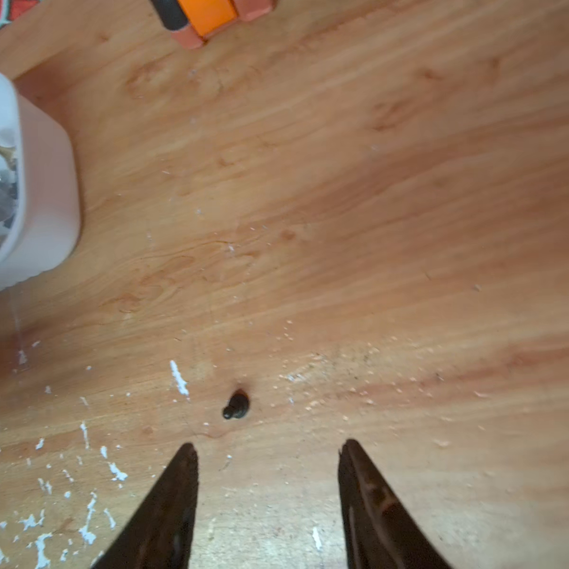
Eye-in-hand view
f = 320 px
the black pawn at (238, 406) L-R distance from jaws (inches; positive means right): -1
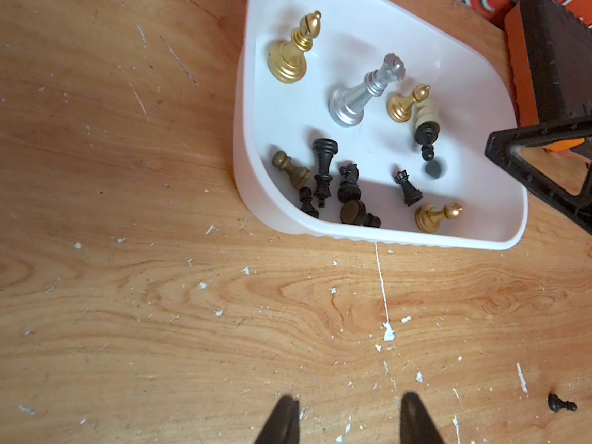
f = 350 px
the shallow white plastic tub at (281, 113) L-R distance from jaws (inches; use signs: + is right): -2
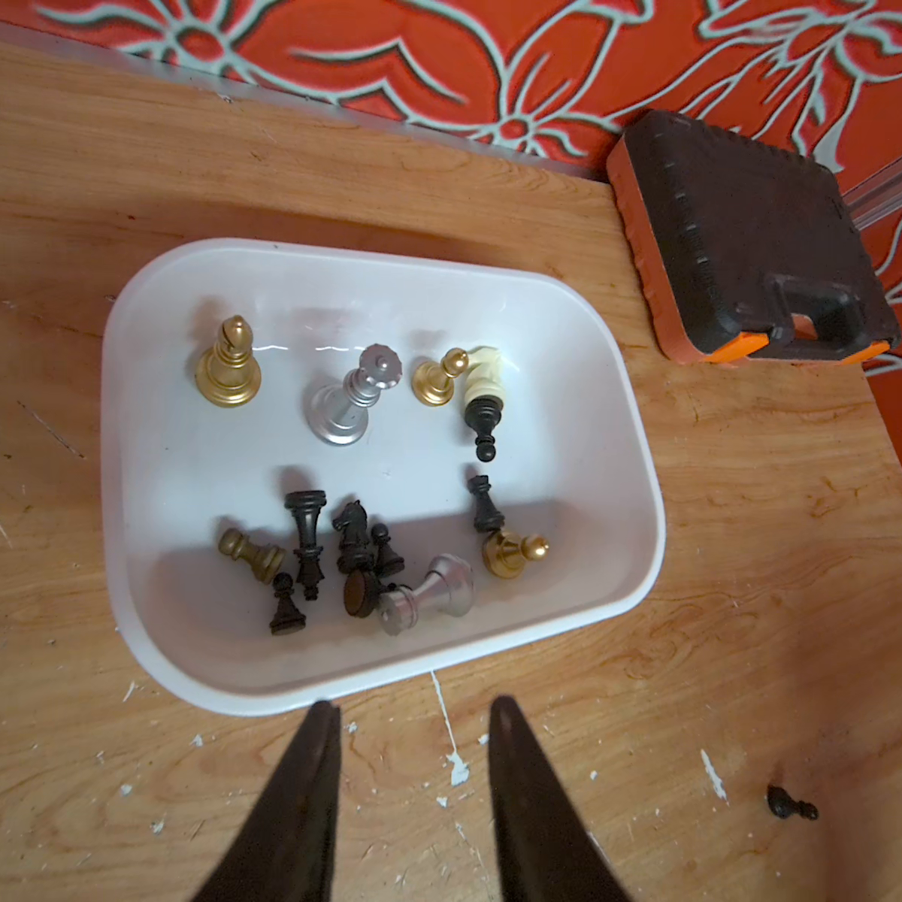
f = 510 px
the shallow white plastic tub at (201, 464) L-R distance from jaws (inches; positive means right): -4
